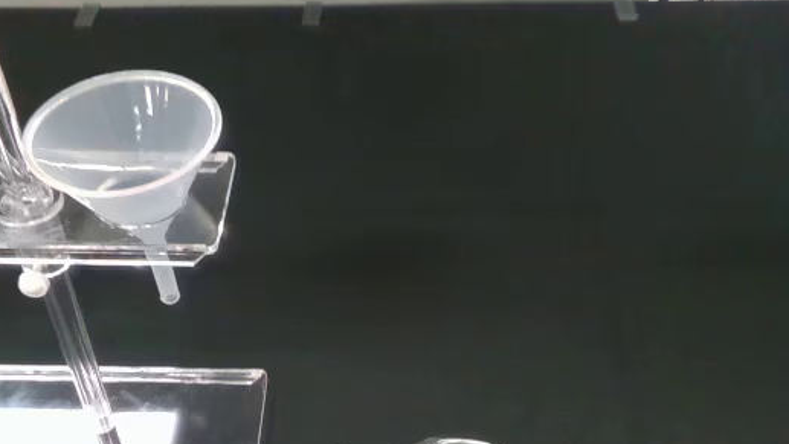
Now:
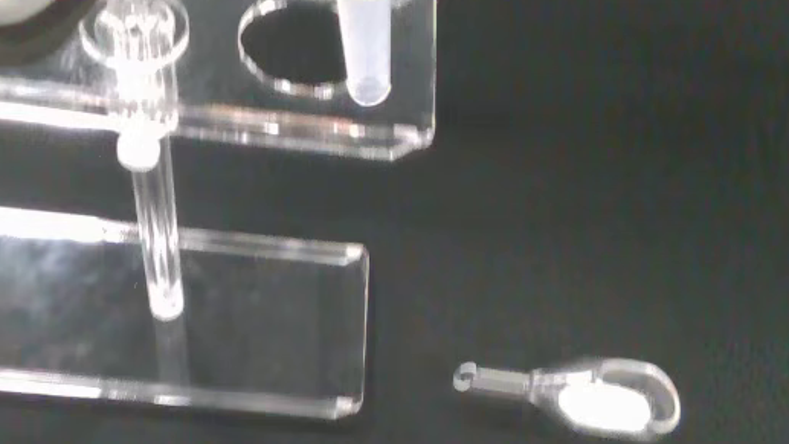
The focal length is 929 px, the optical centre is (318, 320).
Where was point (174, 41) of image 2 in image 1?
[52, 209]
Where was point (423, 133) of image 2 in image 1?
[213, 250]
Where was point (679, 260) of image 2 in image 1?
[526, 362]
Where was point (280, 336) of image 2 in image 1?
[191, 442]
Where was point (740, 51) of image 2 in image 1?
[587, 201]
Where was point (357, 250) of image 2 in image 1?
[258, 373]
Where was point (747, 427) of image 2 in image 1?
out of view
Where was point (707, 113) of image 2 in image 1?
[556, 250]
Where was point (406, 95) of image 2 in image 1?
[205, 227]
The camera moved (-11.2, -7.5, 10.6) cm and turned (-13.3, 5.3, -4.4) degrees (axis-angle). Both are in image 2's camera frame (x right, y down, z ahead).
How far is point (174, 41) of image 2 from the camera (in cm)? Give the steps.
Match in image 1: (52, 209)
Lens distortion: small
Corrected for the turn = (52, 209) rotated by (13.3, -5.3, 4.4) degrees = (-45, -54)
Parallax in x = -45 - 174 = -219 px
Pixels from centre = -45 - 318 = -363 px
Depth = (focal length * move right - pixels from centre * move ahead) / parallax = (929 * (-11.2) - (-363) * 10.6) / (-219) = (-10404.8 - (-3847.8)) / (-219) = -6557 / (-219) = 29.9 cm
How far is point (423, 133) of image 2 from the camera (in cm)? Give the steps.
Match in image 1: (213, 250)
Lens distortion: small
Corrected for the turn = (213, 250) rotated by (13.3, -5.3, 4.4) degrees = (132, 10)
Parallax in x = 132 - 423 = -291 px
Pixels from centre = 132 - 318 = -186 px
Depth = (focal length * move right - pixels from centre * move ahead) / parallax = (929 * (-11.2) - (-186) * 10.6) / (-291) = (-10404.8 - (-1971.6)) / (-291) = -8433.2 / (-291) = 29.0 cm
